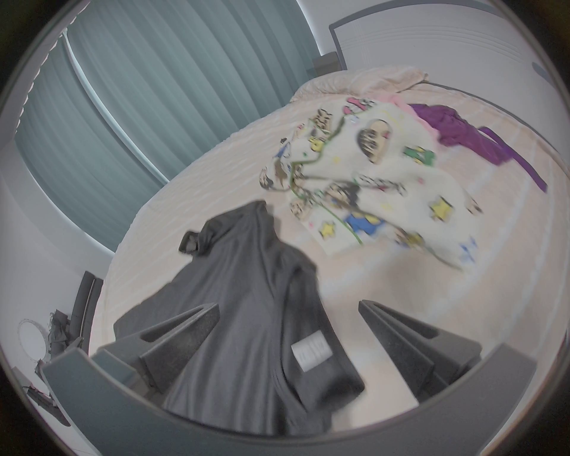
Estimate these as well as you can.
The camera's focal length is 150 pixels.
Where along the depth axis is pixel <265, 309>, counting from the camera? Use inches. 6.0
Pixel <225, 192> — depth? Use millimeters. 385
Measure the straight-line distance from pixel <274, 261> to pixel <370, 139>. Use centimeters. 17.8
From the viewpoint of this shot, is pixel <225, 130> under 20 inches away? no
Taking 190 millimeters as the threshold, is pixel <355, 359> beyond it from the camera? no
